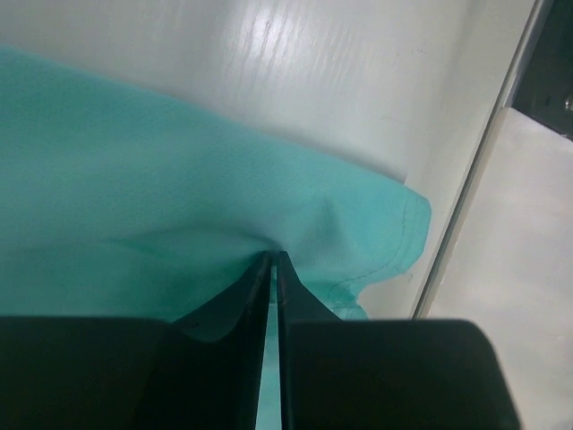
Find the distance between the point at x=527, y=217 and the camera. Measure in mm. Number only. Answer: 245
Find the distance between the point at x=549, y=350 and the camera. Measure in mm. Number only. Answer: 367
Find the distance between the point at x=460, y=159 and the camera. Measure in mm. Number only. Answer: 196
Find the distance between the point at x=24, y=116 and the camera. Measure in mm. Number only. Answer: 93
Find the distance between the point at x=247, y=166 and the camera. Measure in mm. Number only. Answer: 126
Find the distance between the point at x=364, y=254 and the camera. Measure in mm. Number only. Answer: 161
